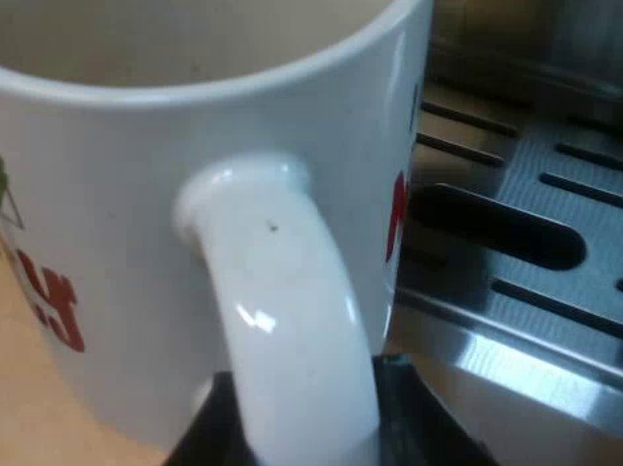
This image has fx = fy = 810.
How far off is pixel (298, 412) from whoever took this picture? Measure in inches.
About 3.4 inches
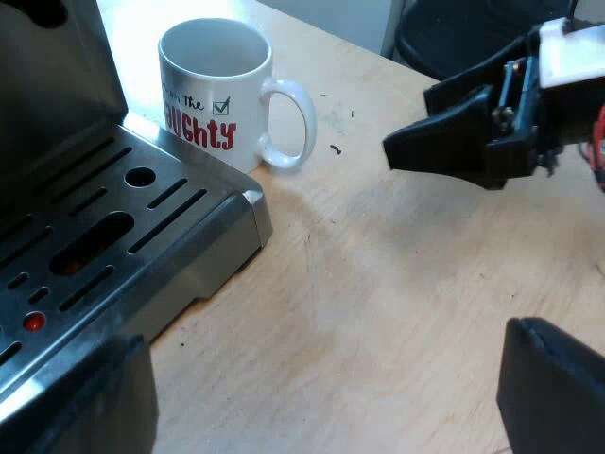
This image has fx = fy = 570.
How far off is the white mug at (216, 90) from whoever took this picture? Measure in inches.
About 15.4 inches
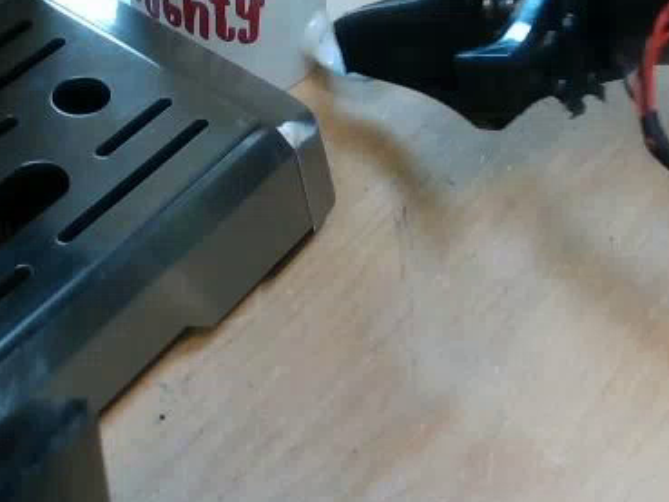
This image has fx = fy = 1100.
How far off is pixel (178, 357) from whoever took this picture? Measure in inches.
About 14.8 inches
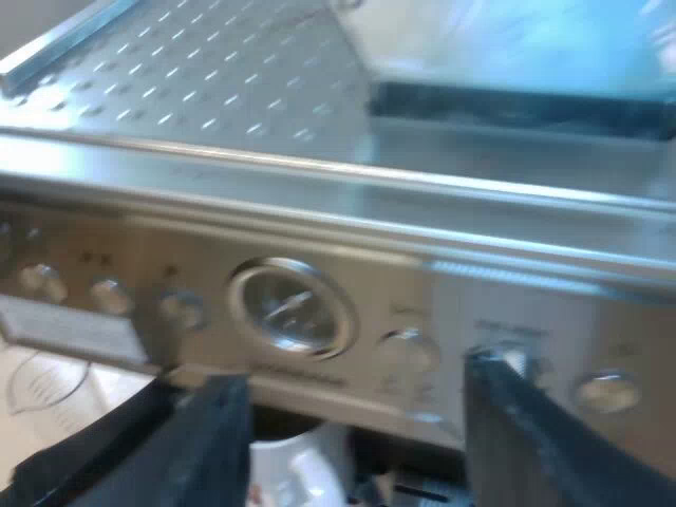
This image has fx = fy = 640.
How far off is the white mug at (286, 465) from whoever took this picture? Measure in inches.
About 13.6 inches
